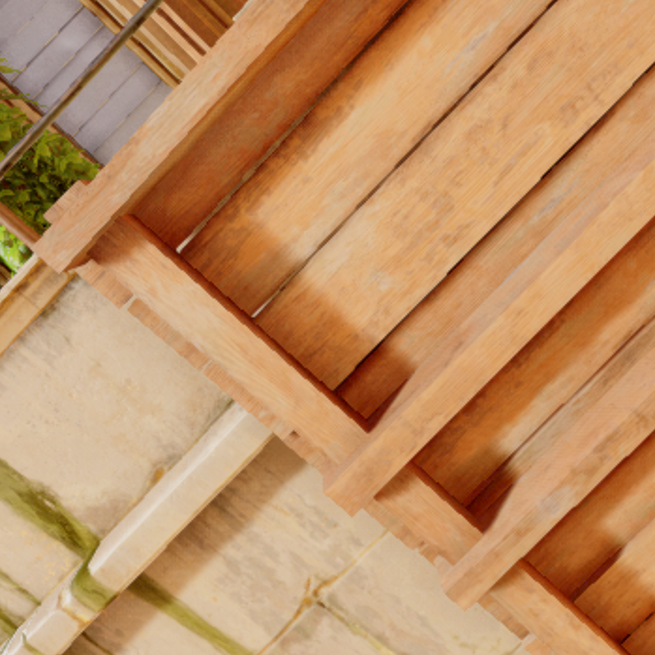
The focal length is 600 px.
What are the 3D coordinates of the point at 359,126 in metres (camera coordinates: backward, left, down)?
(-1.42, -0.08, -0.49)

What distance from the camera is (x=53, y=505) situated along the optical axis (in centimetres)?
182

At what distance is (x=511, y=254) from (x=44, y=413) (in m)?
1.35

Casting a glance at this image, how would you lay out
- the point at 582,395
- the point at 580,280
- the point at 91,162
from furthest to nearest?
the point at 91,162
the point at 582,395
the point at 580,280

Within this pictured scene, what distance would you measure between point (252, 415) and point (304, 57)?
0.91m

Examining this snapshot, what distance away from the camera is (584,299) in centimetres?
154

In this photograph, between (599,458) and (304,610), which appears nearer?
(599,458)

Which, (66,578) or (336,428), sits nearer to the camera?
(336,428)

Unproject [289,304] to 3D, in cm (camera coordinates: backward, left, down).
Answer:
(-151, 9, -6)

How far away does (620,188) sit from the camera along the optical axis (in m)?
1.34

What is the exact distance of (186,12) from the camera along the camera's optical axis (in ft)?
21.2

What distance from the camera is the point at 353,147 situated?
1433 millimetres

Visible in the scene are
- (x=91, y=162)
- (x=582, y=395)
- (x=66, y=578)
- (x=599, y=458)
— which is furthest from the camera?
(x=91, y=162)

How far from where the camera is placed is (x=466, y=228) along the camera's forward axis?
1472 mm

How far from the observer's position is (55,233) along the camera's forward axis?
132 cm

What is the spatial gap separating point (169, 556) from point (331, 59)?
1.48 meters

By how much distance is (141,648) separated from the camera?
76.7 inches

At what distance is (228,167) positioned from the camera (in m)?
1.44

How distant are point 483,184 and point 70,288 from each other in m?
1.12

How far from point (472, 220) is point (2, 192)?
6.22 m

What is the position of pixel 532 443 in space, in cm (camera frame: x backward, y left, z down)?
(-162, -56, 31)

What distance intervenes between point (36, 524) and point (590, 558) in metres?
1.61

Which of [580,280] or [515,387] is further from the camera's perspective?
[515,387]
